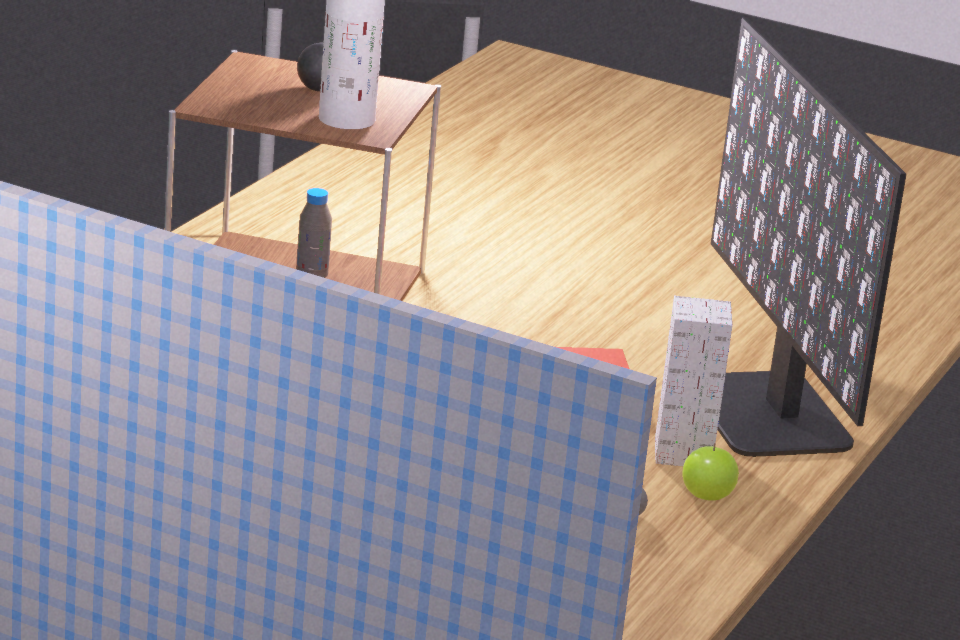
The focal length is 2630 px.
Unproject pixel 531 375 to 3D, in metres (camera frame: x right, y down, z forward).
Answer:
(0.050, 0.054, 2.541)

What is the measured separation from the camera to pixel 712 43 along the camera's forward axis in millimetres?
7562

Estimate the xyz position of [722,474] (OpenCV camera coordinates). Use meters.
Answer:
(0.297, 0.189, 3.221)

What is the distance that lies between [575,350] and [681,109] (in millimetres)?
1081

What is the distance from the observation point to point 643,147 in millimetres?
4319

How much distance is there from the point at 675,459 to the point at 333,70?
0.68 m

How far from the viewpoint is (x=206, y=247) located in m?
2.68

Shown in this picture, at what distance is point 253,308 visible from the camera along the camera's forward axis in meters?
2.67

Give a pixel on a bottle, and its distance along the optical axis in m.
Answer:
(314, 234), 3.687 m

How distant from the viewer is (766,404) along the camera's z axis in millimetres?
3488

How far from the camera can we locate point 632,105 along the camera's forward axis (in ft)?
14.74

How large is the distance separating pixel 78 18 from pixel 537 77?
117.40 inches

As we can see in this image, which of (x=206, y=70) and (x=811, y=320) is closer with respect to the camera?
(x=811, y=320)

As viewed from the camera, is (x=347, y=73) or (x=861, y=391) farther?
(x=347, y=73)

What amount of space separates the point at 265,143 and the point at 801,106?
1.95 m

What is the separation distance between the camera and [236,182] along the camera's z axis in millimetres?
6322

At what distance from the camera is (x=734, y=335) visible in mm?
3696

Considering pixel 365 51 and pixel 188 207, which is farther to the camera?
pixel 188 207
